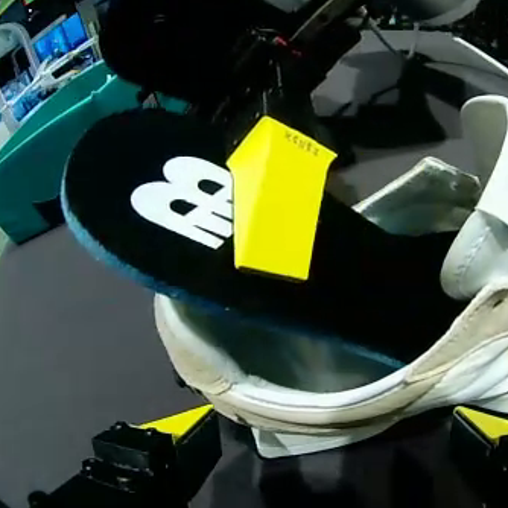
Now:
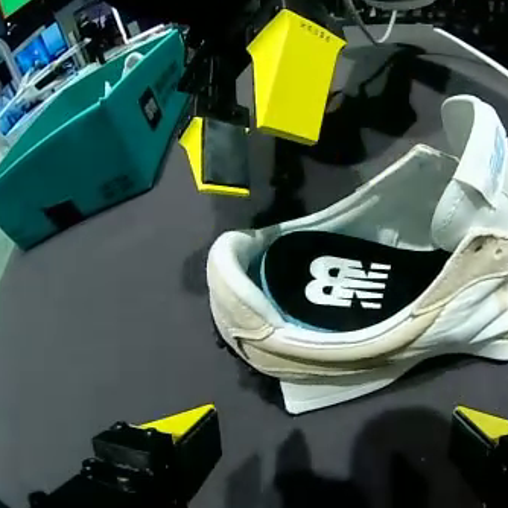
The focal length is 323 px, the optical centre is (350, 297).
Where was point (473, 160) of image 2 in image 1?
[504, 184]
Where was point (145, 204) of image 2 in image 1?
hidden
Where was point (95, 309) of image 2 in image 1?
[76, 316]
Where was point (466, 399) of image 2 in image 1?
hidden
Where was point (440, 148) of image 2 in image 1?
[455, 163]
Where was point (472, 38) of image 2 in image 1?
[491, 51]
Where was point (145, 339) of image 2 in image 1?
[121, 356]
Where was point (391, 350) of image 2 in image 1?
[378, 415]
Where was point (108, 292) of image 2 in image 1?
[90, 300]
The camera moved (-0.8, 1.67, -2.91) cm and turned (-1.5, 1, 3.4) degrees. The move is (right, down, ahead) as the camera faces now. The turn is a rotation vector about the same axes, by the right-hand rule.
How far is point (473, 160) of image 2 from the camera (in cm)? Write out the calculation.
Match in image 1: (504, 184)
Lens distortion: too large to triangulate
Depth by eye: about 9.9 cm
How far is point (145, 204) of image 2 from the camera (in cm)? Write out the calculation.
Match in image 1: hidden, so can't triangulate
Depth by eye: about 32.1 cm
